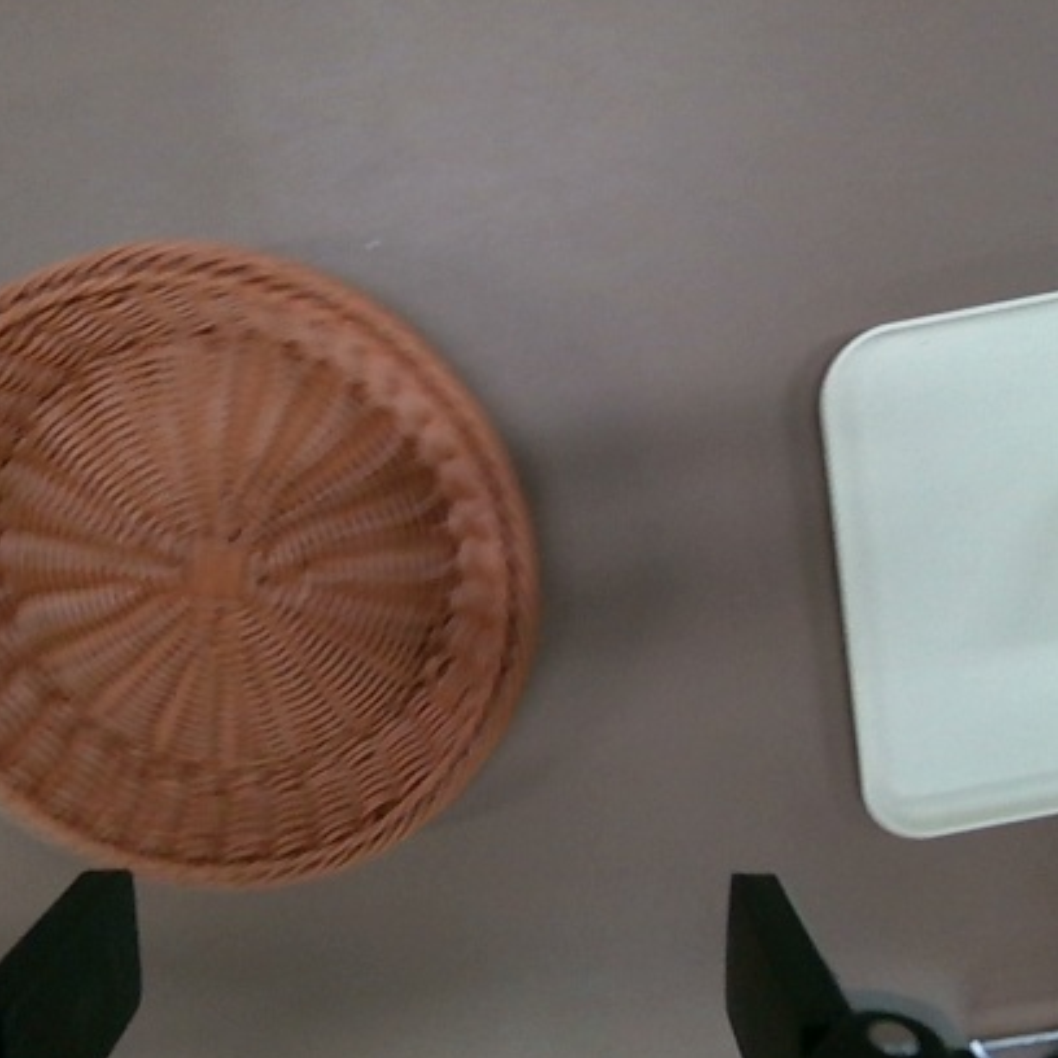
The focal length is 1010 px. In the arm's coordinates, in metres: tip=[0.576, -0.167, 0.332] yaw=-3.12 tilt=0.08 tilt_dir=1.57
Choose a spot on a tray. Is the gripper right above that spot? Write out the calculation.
Tray: at (976, 579)
Going straight down, the gripper lands at: (483, 530)
Error right in the picture ≈ 0.241 m
Error up in the picture ≈ -0.039 m
Picture right, in the arm's axes = (cos(yaw), sin(yaw)) = (cos(-3.12), sin(-3.12)) = (-1.000, -0.022)
Picture up, in the arm's axes = (-sin(yaw), cos(yaw)) = (0.022, -1.000)
Move = error right × picture right + error up × picture up = 0.241 × (-1.000, -0.022) + (-0.039) × (0.022, -1.000) = (-0.242, 0.034) m
New position = tip + move = (0.576, -0.167) + (-0.242, 0.034) = (0.334, -0.133) m
Distance to move = √((-0.242)² + 0.034²) = 0.244 m
Lined up (within 0.02 m)? 0.244 ≥ 0.02, so no
